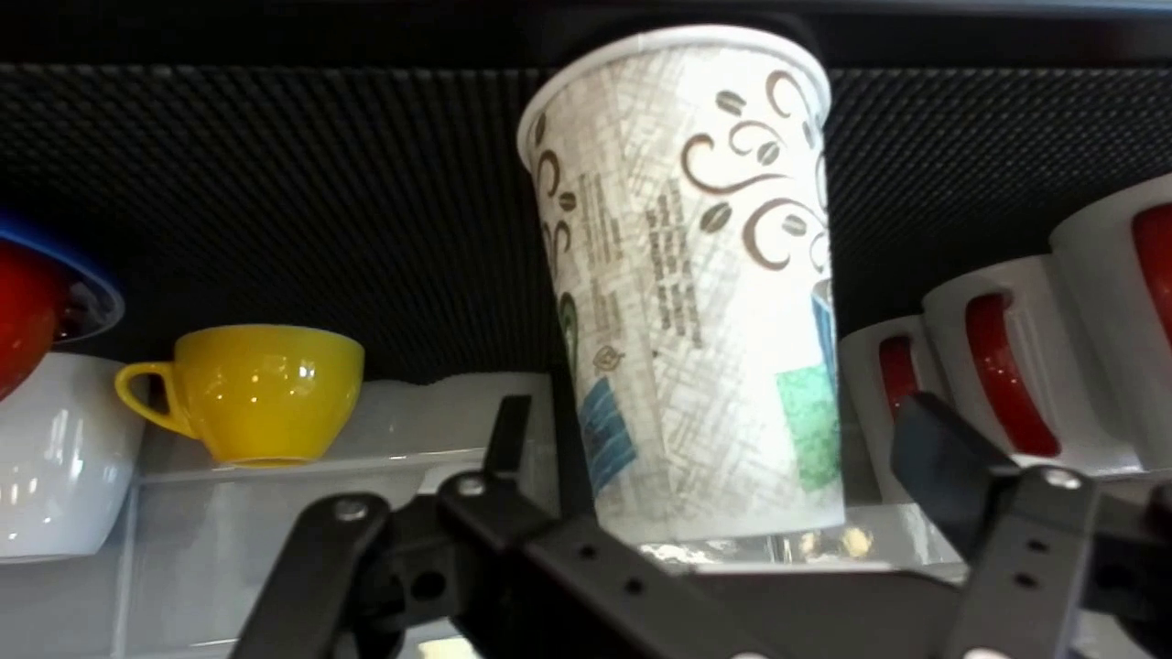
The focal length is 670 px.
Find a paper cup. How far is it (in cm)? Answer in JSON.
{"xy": [695, 292], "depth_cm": 13.8}
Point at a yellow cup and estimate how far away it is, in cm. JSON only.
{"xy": [269, 389], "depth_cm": 32.6}
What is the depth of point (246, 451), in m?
0.333
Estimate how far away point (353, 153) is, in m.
0.196
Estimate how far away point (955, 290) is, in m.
0.324
